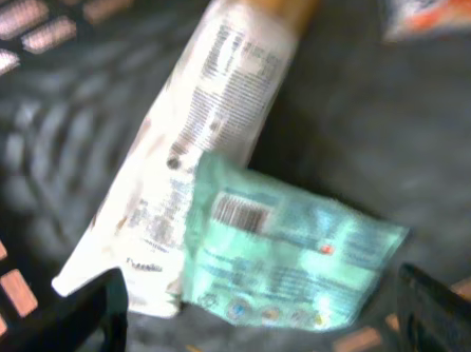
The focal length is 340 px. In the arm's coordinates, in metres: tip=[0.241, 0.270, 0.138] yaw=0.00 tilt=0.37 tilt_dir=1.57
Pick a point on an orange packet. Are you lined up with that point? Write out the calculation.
Orange packet: pixel (438, 1)
Going straight down, the gripper lands at: (260, 221)
Offset right in the picture ≈ 0.092 m
Offset up in the picture ≈ 0.113 m
Picture right, in the arm's axes = (cos(yaw), sin(yaw)) = (cos(0.00), sin(0.00)) = (1.000, 0.000)
Picture up, in the arm's axes = (-sin(yaw), cos(yaw)) = (0.000, 1.000)
Move = offset right × picture right + offset up × picture up = 0.092 × (1.000, 0.000) + 0.113 × (0.000, 1.000) = (0.092, 0.113) m
Goal = tip + move = (0.241, 0.270) + (0.092, 0.113) = (0.333, 0.383) m
Distance to move = √(0.092² + 0.113²) = 0.146 m
Lined up (within 0.02 m)? 0.146 ≥ 0.02, so no
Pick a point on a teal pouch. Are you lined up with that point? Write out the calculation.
Teal pouch: pixel (288, 253)
Going straight down, the gripper lands at: (260, 221)
Offset right in the picture ≈ 0.015 m
Offset up in the picture ≈ -0.019 m
Picture right, in the arm's axes = (cos(yaw), sin(yaw)) = (cos(0.00), sin(0.00)) = (1.000, 0.000)
Picture up, in the arm's axes = (-sin(yaw), cos(yaw)) = (0.000, 1.000)
Move = offset right × picture right + offset up × picture up = 0.015 × (1.000, 0.000) + (-0.019) × (0.000, 1.000) = (0.015, -0.019) m
Goal = tip + move = (0.241, 0.270) + (0.015, -0.019) = (0.256, 0.251) m
Distance to move = √(0.015² + (-0.019)²) = 0.024 m
Lined up (within 0.02 m)? 0.024 ≥ 0.02, so no
